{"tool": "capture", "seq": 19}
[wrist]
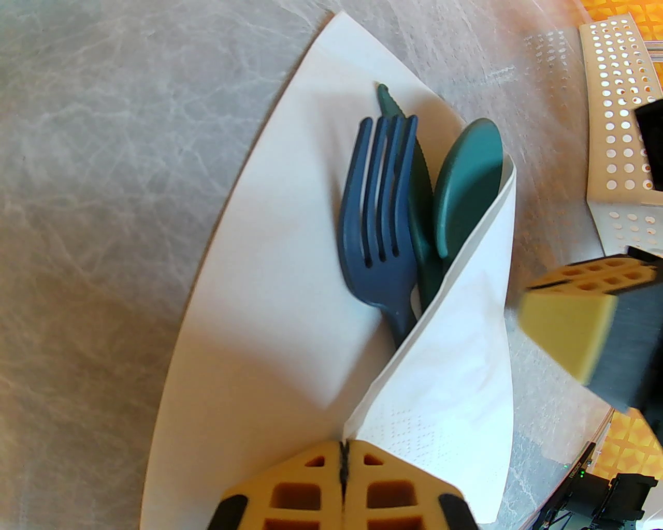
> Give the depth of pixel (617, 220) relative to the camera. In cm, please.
18 centimetres.
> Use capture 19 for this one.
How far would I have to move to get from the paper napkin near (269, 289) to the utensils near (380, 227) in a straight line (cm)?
3 centimetres.
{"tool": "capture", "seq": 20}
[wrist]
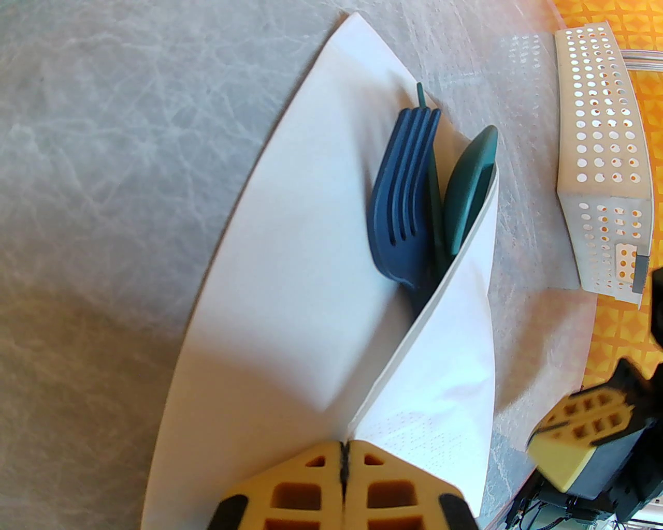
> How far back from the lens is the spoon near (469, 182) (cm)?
9 centimetres.
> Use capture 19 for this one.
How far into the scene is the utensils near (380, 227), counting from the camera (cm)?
8 centimetres.
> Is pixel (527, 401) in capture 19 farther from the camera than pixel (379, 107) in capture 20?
Yes.
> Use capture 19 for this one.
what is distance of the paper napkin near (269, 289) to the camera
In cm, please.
8 centimetres.
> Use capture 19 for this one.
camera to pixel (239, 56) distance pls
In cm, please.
7 centimetres.
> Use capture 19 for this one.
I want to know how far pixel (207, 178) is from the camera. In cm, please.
7 centimetres.
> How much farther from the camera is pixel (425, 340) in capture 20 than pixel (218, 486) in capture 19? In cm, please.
2 centimetres.
